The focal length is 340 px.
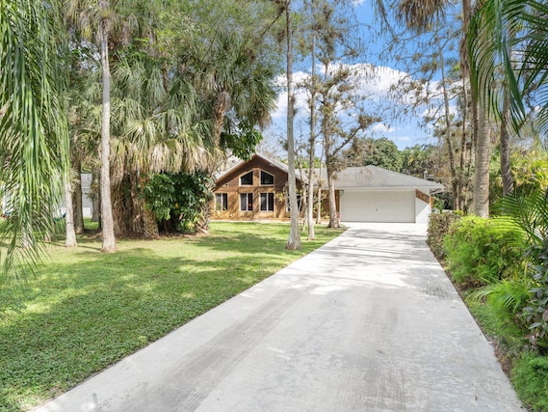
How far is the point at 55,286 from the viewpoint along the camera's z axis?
646cm

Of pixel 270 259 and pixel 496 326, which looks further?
pixel 270 259

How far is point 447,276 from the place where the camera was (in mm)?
7269

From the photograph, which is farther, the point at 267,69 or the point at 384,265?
the point at 267,69

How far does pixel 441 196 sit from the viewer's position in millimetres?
35684

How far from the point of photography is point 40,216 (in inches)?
103

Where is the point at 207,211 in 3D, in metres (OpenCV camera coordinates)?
(-3.13, 0.27, 16.03)

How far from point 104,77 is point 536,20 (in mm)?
10588

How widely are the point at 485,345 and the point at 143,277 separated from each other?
20.1 feet

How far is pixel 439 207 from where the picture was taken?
96.8ft

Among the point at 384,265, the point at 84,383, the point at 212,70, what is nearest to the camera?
the point at 84,383

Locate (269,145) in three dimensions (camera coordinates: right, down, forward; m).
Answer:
(-0.44, -5.42, 30.62)

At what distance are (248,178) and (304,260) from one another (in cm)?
1790

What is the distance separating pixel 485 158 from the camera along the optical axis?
23.0ft

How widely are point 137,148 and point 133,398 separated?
32.7 feet

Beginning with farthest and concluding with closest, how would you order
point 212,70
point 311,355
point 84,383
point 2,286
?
point 212,70
point 2,286
point 311,355
point 84,383

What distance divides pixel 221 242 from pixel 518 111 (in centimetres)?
1195

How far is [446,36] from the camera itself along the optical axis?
10239 mm

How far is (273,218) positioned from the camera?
2588 cm

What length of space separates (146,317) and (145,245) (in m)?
8.32

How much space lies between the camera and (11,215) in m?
2.58

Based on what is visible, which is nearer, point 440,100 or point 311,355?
point 311,355

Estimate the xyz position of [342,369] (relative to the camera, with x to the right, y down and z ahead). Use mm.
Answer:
(634, 1513, 3190)
